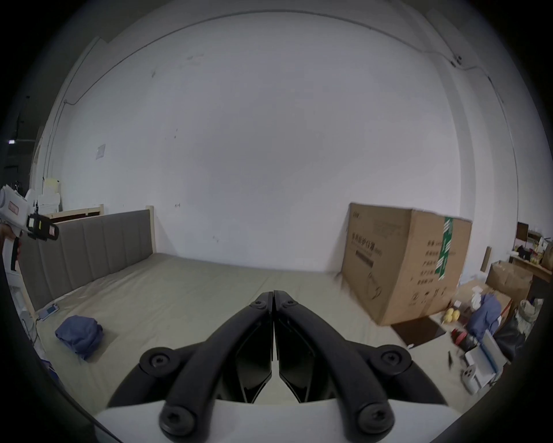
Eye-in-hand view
Which lies at the greater depth: point (323, 295) or point (282, 194)?
A. point (282, 194)
B. point (323, 295)

A

Quick check: how far is point (282, 194) from point (288, 273)?
A. 0.164 m
B. 0.527 m
C. 0.945 m
D. 0.294 m

B

is the camera less than 2 m away from point (288, 273)
A. Yes
B. No

A

Now find how far point (345, 264) is from point (215, 191).
A. 1.039 m
B. 0.102 m
C. 0.221 m
D. 0.479 m

A

how far is point (323, 295) from point (252, 266) in real life
A. 1.122 m
B. 0.550 m
C. 4.670 m
D. 2.290 m

B

